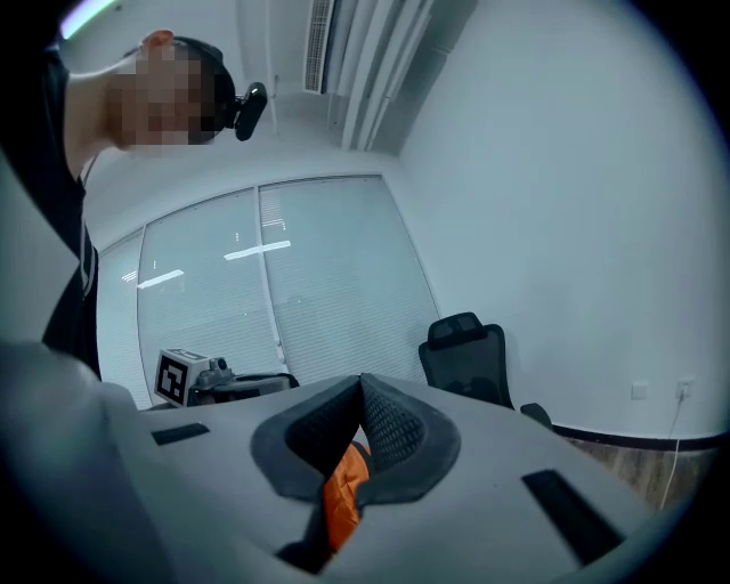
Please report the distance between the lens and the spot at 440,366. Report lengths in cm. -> Close to 94.7 centimetres.
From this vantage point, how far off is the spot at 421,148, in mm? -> Estimated at 1291 millimetres.
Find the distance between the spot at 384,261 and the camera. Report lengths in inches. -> The depth is 49.0 inches.
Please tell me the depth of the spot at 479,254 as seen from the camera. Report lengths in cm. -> 106.8 centimetres.
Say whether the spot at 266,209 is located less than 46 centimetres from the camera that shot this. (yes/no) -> no
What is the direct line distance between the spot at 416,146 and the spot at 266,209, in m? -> Close to 1.458 metres.
